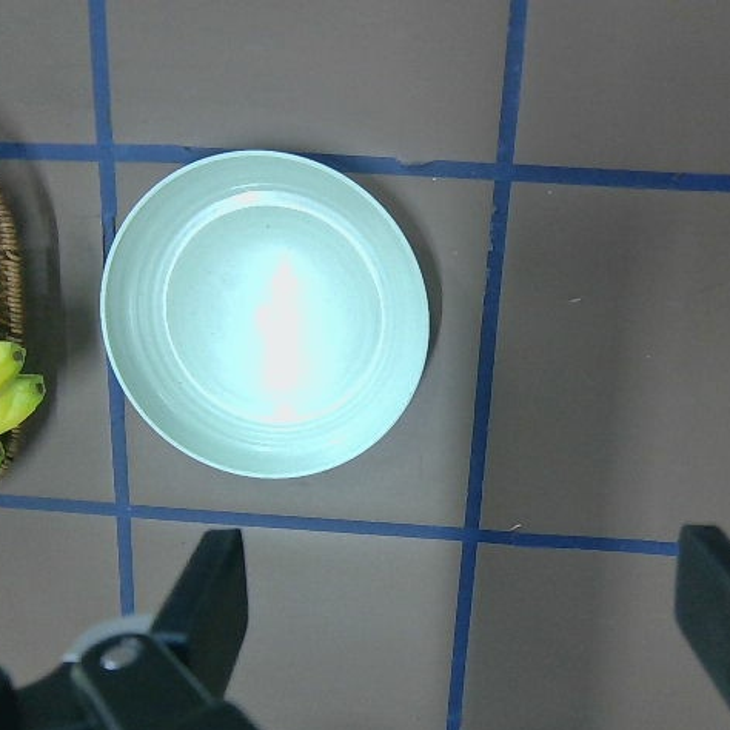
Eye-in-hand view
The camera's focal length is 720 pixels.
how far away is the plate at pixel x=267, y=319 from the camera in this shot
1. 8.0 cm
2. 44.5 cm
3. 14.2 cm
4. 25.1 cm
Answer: 2
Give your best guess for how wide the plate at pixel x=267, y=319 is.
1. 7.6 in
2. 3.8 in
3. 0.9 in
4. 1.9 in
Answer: 1
